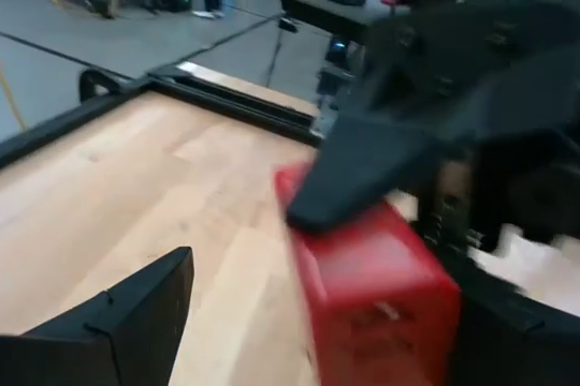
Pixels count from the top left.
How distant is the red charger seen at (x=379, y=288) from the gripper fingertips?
About 49 mm.

